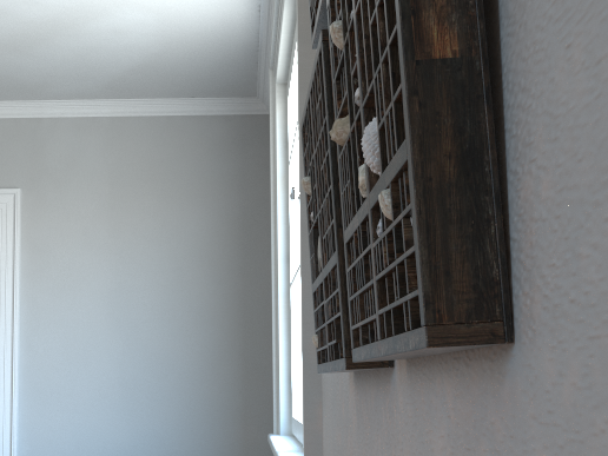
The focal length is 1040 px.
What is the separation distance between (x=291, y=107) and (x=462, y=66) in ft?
13.8

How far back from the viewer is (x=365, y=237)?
1007 millimetres

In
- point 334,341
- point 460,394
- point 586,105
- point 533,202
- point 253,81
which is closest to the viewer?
point 586,105

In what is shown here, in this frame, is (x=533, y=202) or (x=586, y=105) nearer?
(x=586, y=105)

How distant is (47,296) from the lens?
6.20 metres

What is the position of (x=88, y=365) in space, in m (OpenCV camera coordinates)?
(-1.29, 0.83, 6.15)

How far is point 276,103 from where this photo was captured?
16.4ft

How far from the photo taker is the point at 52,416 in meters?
6.10

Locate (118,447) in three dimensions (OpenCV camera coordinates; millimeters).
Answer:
(-1100, 1302, 6094)

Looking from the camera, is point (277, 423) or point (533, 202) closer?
point (533, 202)

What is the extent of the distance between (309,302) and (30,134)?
171 inches

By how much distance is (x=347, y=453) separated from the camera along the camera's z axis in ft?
5.93

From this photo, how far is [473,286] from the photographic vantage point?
27.4 inches

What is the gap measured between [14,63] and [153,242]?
4.53 feet

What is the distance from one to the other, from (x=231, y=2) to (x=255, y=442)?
2.66 m

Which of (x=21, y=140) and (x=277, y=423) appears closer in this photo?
(x=277, y=423)

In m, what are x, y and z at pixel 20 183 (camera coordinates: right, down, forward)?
(-1.74, -0.28, 6.29)

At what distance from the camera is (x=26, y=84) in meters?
5.95

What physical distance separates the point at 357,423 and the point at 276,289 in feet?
10.9

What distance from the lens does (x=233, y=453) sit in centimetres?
613

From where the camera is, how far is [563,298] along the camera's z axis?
591mm

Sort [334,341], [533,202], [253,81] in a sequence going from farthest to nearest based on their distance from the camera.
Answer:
[253,81] > [334,341] > [533,202]

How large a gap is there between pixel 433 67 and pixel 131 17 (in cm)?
440
